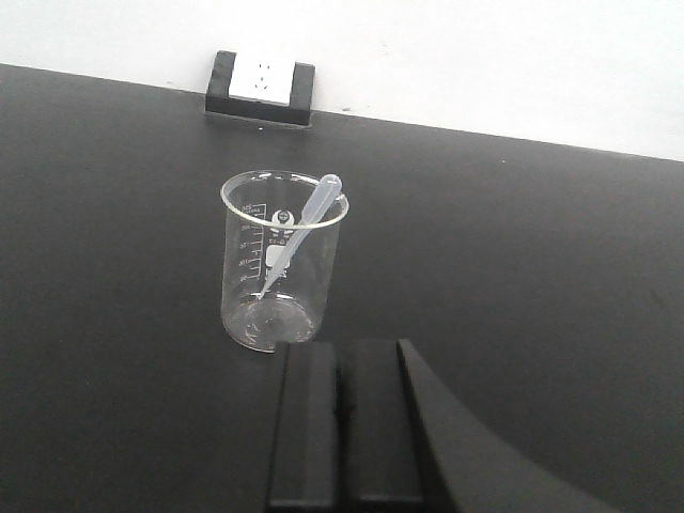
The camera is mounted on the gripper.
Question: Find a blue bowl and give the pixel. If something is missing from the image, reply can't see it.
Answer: can't see it

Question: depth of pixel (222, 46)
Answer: 78 cm.

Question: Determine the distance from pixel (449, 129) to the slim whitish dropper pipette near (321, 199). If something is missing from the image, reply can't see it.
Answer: 58 cm.

